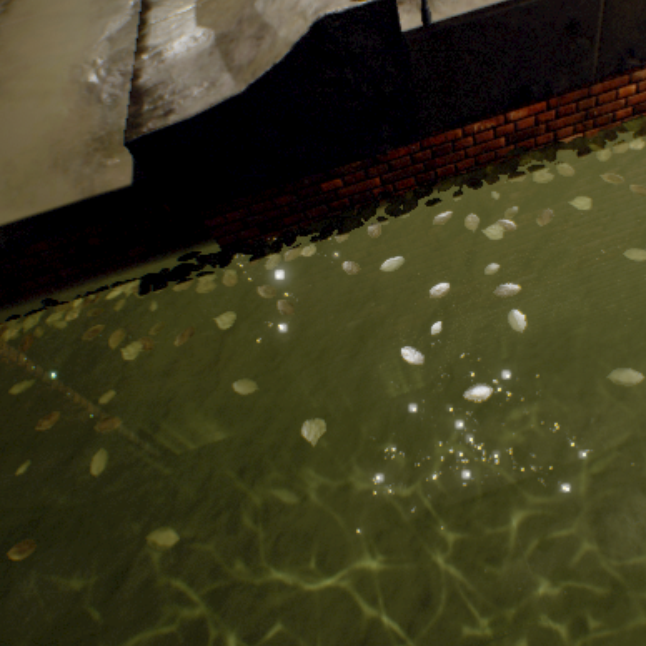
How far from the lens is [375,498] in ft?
20.8

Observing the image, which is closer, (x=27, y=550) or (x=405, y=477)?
(x=27, y=550)

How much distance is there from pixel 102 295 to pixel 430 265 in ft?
8.38

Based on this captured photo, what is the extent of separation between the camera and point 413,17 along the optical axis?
115 inches

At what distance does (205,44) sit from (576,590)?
6.05m

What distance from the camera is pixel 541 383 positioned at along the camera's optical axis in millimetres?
6139

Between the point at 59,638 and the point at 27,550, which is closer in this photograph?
the point at 27,550

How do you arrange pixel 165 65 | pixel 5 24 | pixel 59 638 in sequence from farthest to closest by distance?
pixel 59 638 → pixel 5 24 → pixel 165 65

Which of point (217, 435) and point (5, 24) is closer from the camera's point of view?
point (5, 24)

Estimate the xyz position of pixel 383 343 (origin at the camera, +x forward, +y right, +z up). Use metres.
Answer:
(5.42, 0.65, -0.18)

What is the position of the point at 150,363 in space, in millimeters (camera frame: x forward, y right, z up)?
(5309, -1531, -327)

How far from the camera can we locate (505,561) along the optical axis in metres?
5.84

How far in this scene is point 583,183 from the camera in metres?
4.05

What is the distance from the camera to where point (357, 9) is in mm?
2619

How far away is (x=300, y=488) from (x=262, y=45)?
4.95m

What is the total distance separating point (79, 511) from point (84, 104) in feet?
15.5

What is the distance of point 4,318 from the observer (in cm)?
451

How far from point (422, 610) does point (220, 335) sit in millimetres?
3566

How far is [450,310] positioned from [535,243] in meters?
1.07

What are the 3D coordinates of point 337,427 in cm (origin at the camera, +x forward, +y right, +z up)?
(638, 22, -115)

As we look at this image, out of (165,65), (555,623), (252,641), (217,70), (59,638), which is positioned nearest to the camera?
(217,70)

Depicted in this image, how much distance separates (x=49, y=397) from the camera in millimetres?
5093

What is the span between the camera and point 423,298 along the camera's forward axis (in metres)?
4.94
